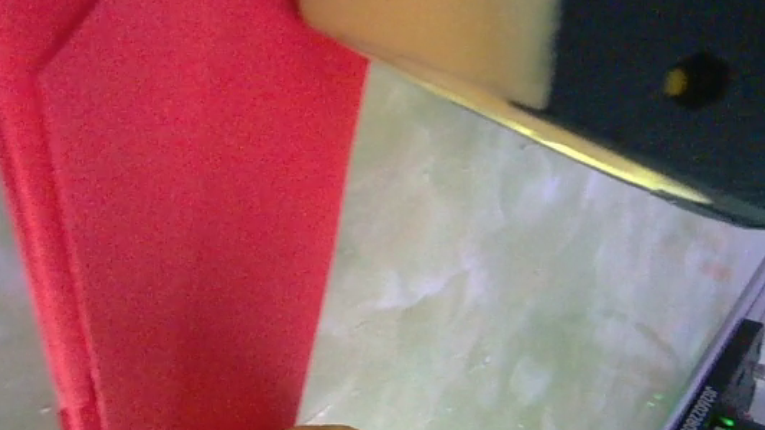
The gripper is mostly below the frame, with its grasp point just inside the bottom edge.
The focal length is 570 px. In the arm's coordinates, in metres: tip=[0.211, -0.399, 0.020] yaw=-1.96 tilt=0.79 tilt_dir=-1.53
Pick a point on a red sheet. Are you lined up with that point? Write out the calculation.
Red sheet: pixel (171, 115)
Going straight down, the gripper lands at: (297, 407)
Error right in the image ≈ -0.022 m
Error up in the image ≈ 0.051 m
Image right, in the arm's axes = (cos(yaw), sin(yaw)) = (cos(-1.96), sin(-1.96)) = (-0.379, -0.925)
Image up, in the arm's axes = (-sin(yaw), cos(yaw)) = (0.925, -0.379)
Move = error right * image right + error up * image up = -0.022 * (-0.379, -0.925) + 0.051 * (0.925, -0.379) = (0.056, 0.001) m
Target = tip + move = (0.211, -0.399) + (0.056, 0.001) = (0.267, -0.398) m
Distance to move = sqrt(0.056^2 + 0.001^2) = 0.056 m
Lined up (within 0.02 m)? 0.056 >= 0.02, so no
